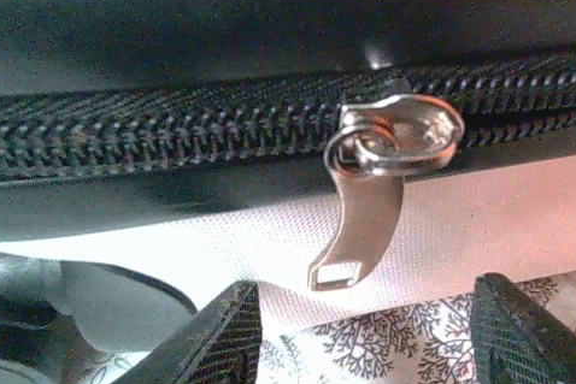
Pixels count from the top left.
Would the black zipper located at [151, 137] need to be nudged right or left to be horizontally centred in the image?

right

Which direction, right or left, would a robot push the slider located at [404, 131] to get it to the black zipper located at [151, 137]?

left

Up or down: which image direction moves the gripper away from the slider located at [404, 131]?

down

